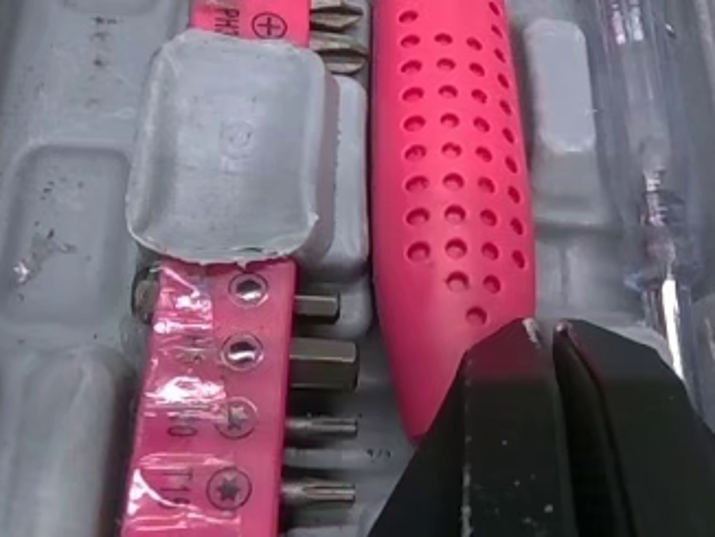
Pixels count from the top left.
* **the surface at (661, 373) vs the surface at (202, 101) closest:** The surface at (661, 373)
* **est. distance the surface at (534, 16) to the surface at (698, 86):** 1 inch
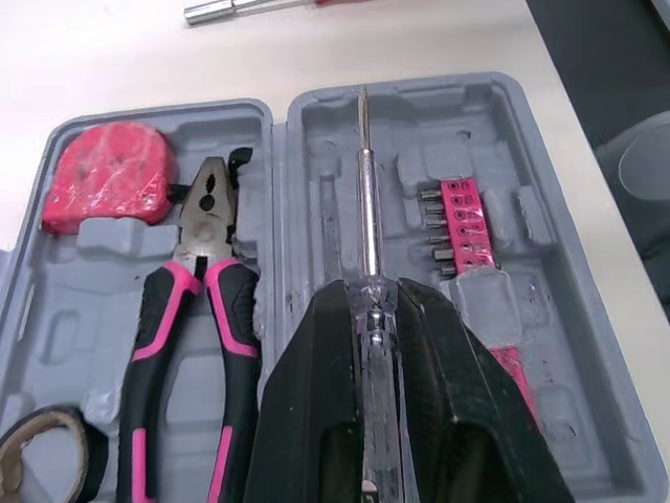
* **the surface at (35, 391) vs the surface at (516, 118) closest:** The surface at (35, 391)
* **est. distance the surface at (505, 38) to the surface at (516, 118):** 3 inches
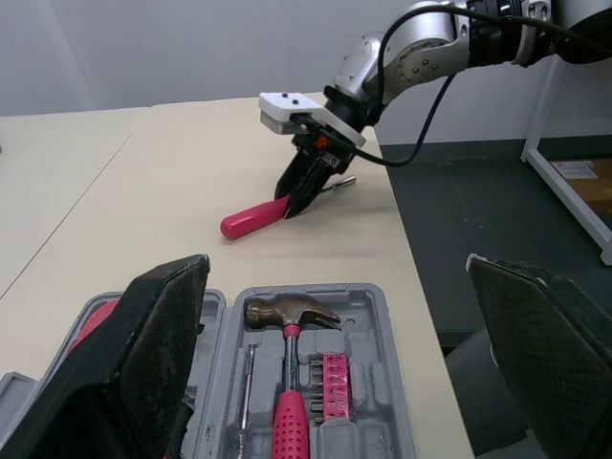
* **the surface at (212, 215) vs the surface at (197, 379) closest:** The surface at (197, 379)
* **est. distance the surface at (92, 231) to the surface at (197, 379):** 10 inches
